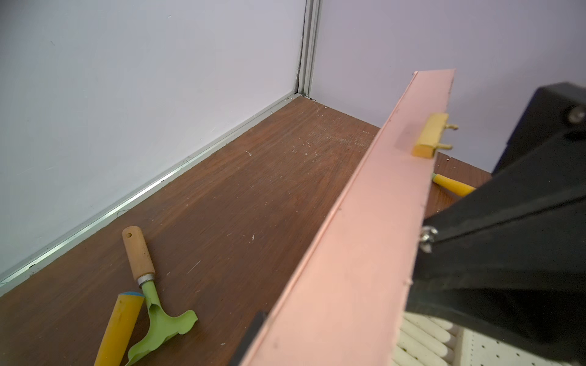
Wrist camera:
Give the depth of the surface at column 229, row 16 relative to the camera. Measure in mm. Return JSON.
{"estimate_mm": 364}
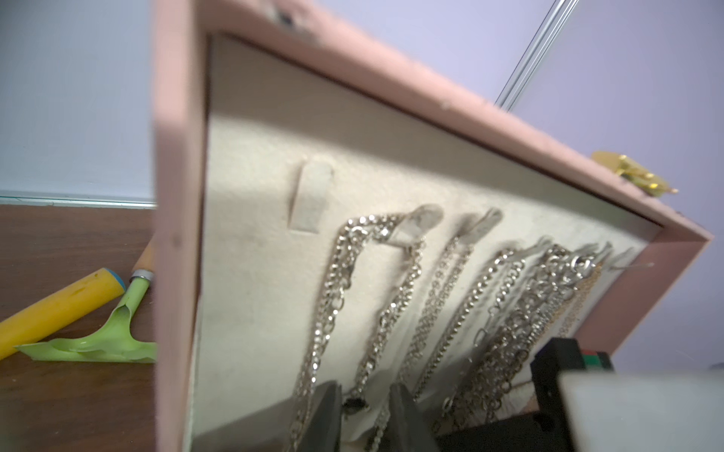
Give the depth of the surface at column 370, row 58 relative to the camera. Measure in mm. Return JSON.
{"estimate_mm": 41}
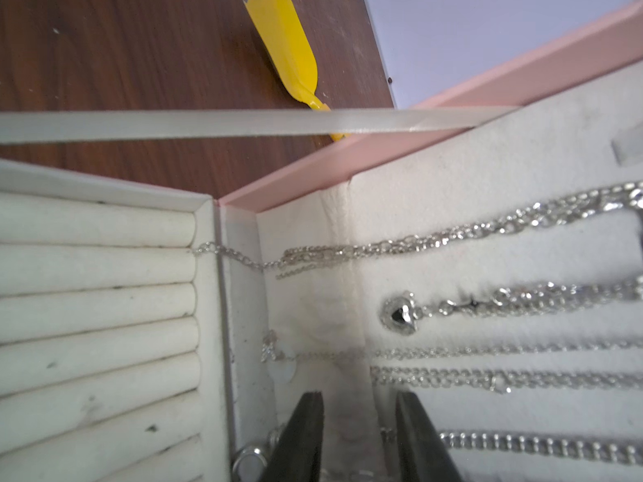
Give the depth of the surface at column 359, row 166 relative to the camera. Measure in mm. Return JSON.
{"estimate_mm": 101}
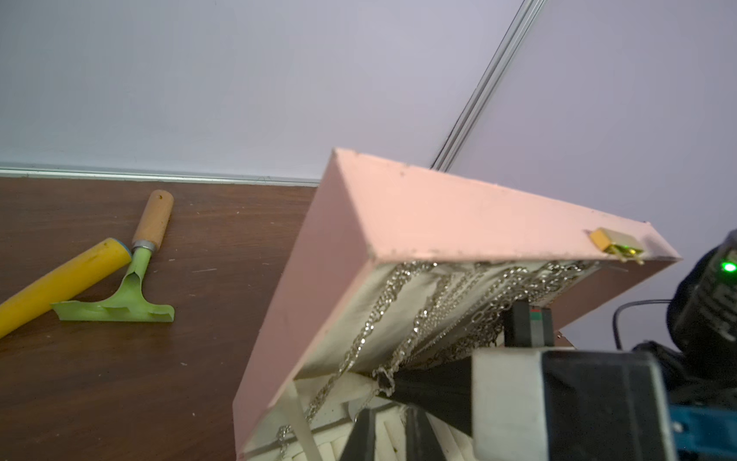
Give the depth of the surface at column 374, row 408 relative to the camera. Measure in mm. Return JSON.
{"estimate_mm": 203}
